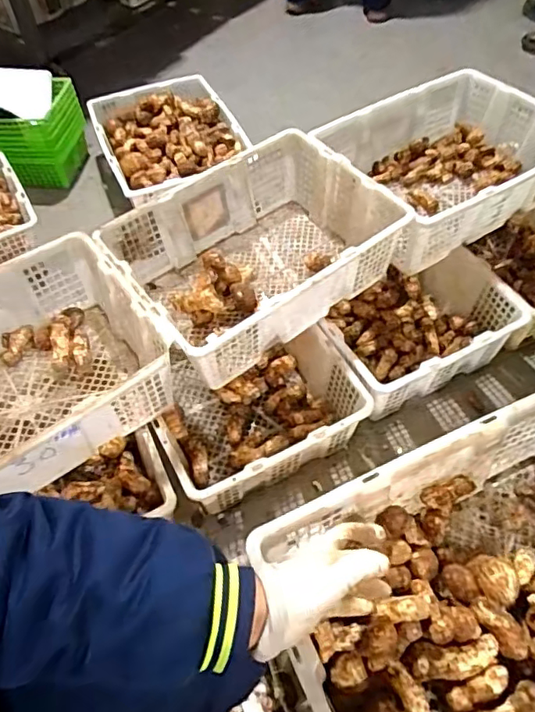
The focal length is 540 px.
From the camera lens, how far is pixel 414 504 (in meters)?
0.701

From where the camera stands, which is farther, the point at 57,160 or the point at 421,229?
the point at 57,160

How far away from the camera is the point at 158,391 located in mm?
869

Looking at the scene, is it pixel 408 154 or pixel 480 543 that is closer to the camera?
pixel 480 543

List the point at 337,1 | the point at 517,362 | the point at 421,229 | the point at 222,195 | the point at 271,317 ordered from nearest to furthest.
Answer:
the point at 271,317 → the point at 421,229 → the point at 222,195 → the point at 517,362 → the point at 337,1

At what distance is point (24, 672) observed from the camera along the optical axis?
0.375 m

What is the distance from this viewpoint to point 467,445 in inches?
25.27

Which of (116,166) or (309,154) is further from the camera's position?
(116,166)

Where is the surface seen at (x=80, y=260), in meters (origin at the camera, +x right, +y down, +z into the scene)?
(-0.346, -0.178, 0.984)

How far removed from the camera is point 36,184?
154.4 centimetres

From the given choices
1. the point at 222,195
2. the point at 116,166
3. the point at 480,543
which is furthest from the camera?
the point at 116,166

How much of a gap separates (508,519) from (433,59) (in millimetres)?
1876

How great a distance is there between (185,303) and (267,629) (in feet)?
2.275

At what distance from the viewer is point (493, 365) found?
1201mm

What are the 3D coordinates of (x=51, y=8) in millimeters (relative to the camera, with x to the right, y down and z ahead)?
(-651, -1049, 1576)

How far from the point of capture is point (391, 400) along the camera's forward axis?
1.037 m

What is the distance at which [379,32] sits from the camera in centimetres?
209.8

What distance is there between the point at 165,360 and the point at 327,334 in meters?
0.349

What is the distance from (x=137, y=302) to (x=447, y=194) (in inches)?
30.59

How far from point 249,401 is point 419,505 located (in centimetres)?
46.5

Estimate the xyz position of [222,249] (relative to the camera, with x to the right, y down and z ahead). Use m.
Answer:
(-0.099, -0.232, 1.161)

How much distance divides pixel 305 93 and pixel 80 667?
1995 mm

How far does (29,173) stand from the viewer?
1497 mm
